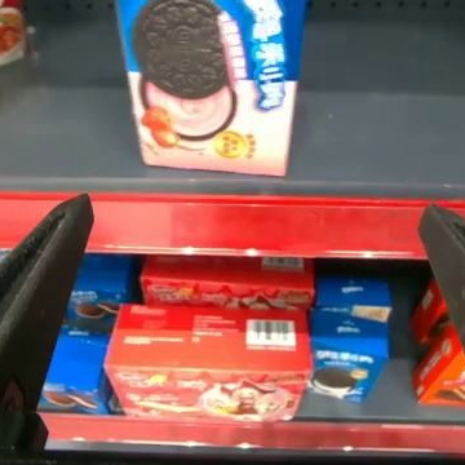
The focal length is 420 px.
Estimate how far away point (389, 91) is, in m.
0.35
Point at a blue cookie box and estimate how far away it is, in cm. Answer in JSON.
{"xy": [349, 337], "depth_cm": 53.3}
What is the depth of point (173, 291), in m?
0.57
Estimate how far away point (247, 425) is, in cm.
58.5
